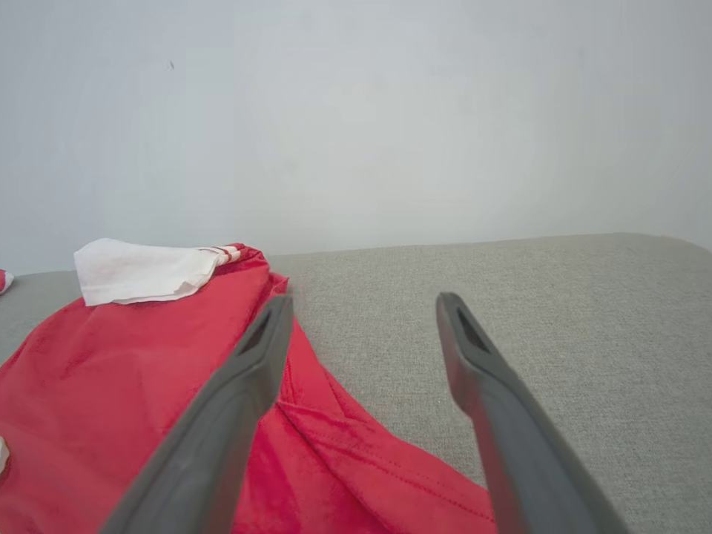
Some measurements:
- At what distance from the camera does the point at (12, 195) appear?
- Approx. 691 mm
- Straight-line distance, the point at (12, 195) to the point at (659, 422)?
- Approx. 973 mm
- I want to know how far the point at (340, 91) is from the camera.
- Approx. 543 mm
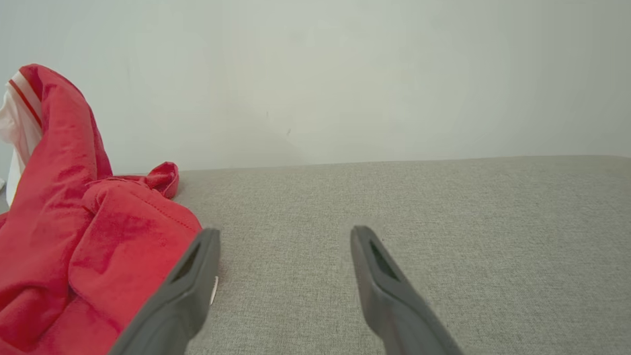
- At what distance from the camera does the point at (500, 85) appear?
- Approx. 524 mm
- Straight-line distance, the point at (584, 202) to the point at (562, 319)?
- Approx. 166 mm
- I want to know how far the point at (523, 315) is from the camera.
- Approx. 191 mm
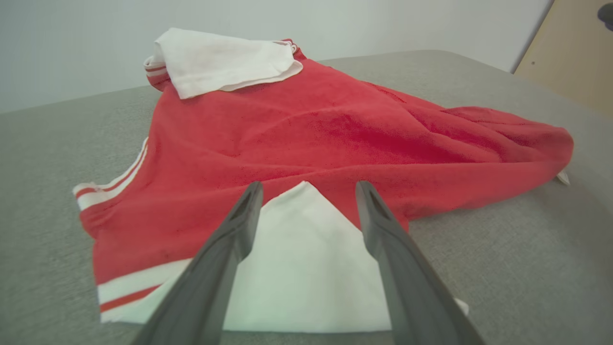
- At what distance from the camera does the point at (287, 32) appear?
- Approx. 513 mm
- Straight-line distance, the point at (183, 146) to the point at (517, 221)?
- Approx. 269 mm
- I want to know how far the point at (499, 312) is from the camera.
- Approx. 129 mm
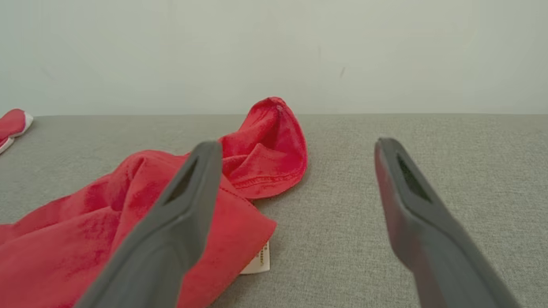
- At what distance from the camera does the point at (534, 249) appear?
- Approx. 226 mm
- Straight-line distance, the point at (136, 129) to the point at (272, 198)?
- Approx. 250 mm
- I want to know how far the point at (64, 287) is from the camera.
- Approx. 231 mm
